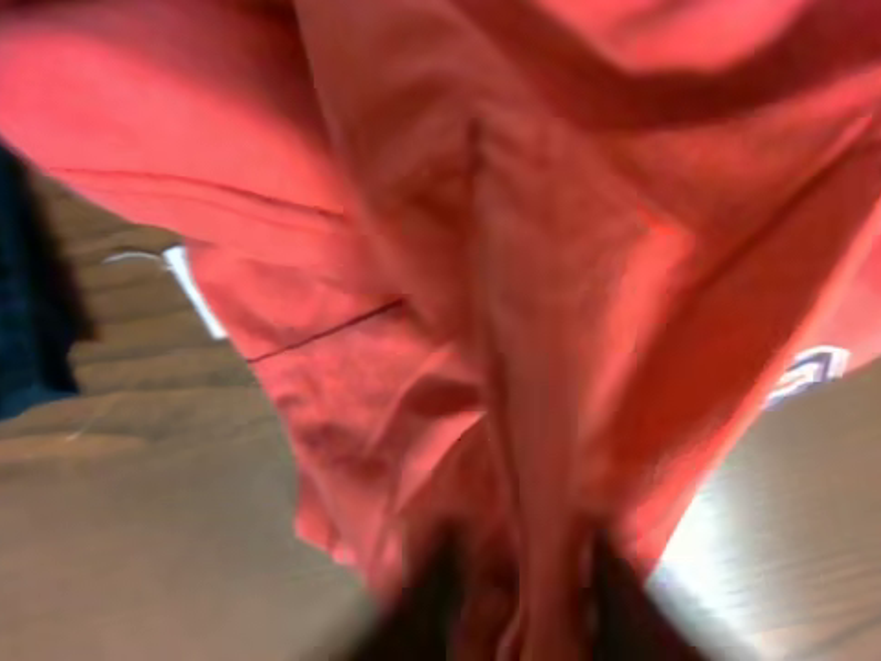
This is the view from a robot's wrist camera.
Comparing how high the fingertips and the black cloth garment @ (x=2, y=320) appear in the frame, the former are lower.
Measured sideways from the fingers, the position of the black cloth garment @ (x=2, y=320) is 0.142 m to the left.
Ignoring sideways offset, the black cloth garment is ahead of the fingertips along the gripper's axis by 0.075 m.
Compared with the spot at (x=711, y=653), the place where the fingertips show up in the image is higher.
